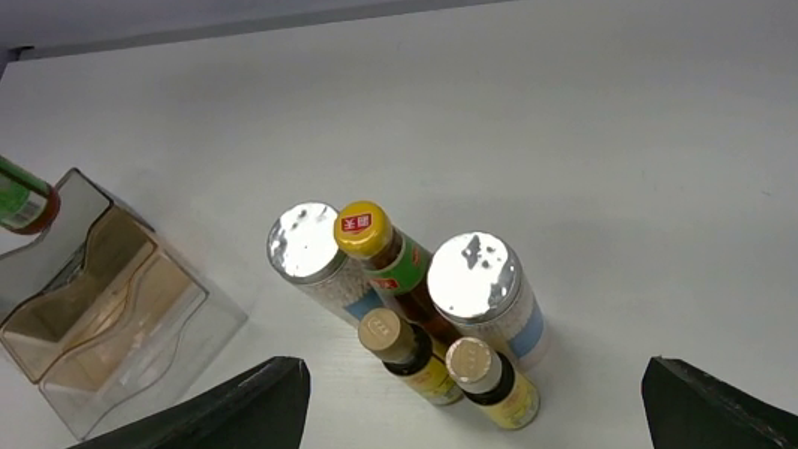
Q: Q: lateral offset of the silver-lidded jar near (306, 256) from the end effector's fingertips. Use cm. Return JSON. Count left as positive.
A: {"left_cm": 11.0}
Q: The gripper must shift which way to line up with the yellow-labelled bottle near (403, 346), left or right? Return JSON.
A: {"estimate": "left"}
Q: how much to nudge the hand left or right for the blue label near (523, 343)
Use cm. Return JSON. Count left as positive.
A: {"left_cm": -3.4}
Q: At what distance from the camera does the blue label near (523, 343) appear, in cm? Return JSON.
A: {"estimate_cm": 41.3}
